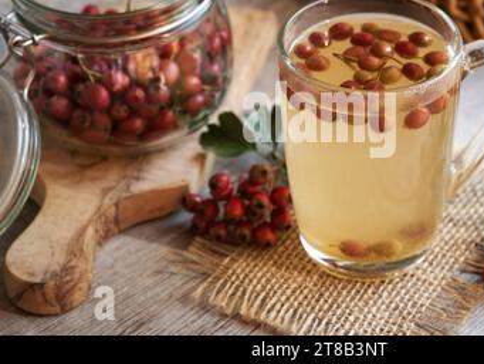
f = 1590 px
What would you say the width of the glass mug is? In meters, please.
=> About 0.124 m.
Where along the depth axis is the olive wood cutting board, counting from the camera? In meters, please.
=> It's about 0.756 m away.
